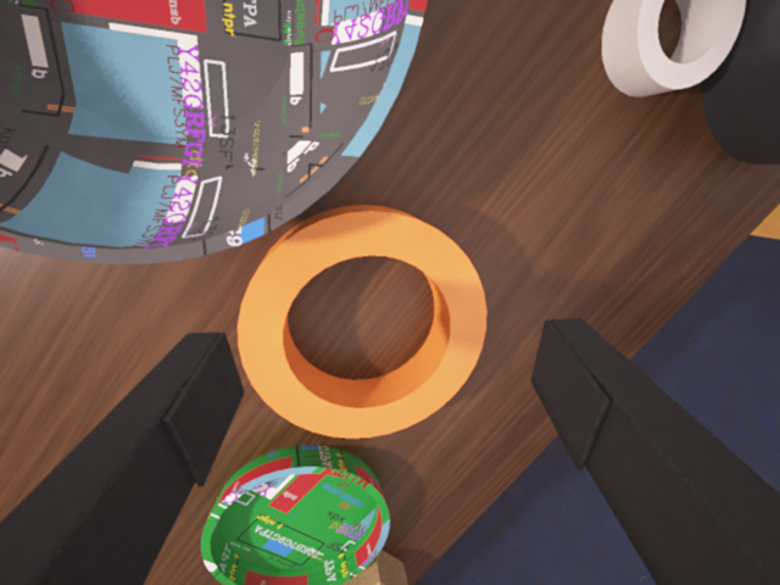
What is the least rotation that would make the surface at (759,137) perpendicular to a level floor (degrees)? 0°
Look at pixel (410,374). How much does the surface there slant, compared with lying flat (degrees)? 90°
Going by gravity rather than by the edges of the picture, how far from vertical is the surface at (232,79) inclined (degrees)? 90°
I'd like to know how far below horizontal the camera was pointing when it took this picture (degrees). 67°
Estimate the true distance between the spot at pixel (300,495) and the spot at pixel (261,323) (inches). 4.8 inches
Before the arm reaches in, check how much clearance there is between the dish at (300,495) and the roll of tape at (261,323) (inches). 1.0 inches
